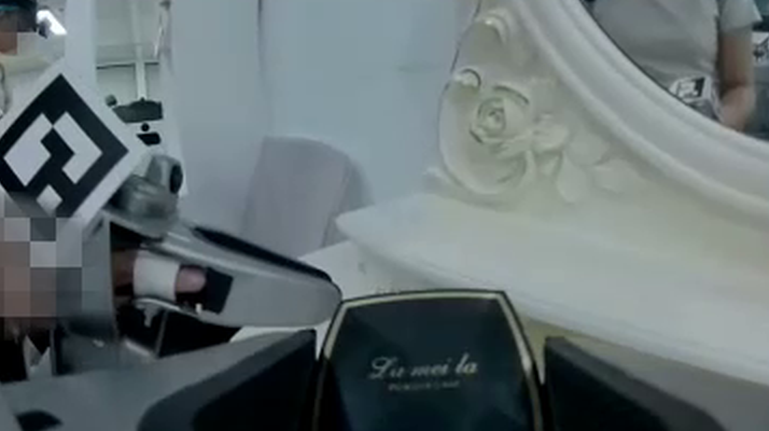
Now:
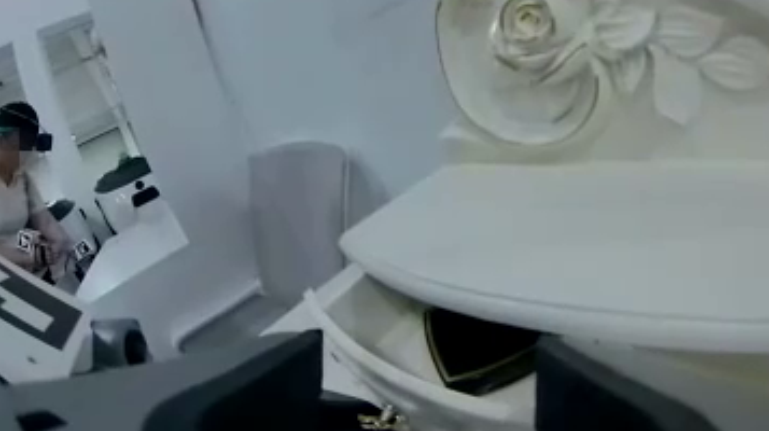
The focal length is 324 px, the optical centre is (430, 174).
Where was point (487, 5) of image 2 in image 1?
[475, 97]
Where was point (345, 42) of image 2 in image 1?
[377, 79]
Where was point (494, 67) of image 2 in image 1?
[468, 138]
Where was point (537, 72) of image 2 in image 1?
[492, 148]
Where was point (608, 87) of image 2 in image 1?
[533, 169]
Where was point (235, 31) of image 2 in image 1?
[289, 32]
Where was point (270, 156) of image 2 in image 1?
[285, 143]
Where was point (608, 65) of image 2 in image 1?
[536, 156]
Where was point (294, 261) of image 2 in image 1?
[278, 228]
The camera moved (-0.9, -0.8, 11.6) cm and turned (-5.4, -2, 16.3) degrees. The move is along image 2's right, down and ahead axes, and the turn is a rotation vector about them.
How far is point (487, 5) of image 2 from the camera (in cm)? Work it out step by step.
In image 1: (475, 97)
Lens distortion: too large to triangulate
Estimated depth ≈ 20.6 cm
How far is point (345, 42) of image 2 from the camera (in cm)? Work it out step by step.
In image 1: (377, 79)
Lens distortion: too large to triangulate
Estimated depth ≈ 38.1 cm
